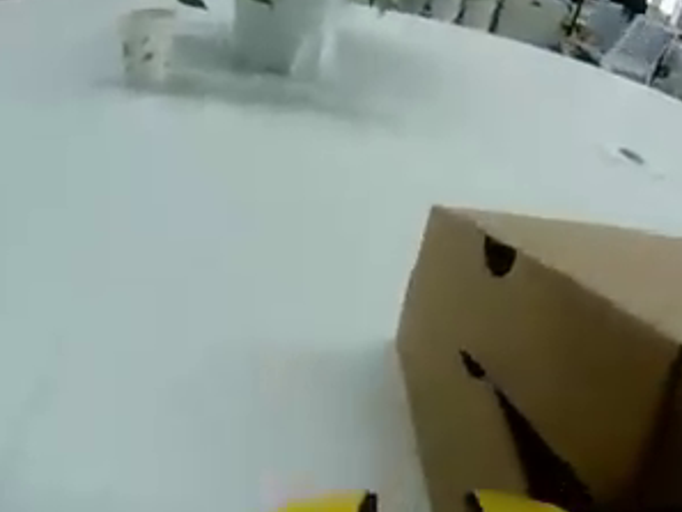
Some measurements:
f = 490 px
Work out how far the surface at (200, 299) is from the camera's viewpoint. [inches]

About 10.8 in.

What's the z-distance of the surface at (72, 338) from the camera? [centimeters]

Roughly 24.0 cm.

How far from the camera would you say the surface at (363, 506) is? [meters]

Somewhere near 0.099 m.

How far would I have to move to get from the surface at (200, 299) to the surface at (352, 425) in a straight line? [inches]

4.5 in or so.

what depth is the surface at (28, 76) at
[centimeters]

53.9 cm or so.

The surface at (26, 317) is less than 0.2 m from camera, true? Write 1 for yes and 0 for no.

0

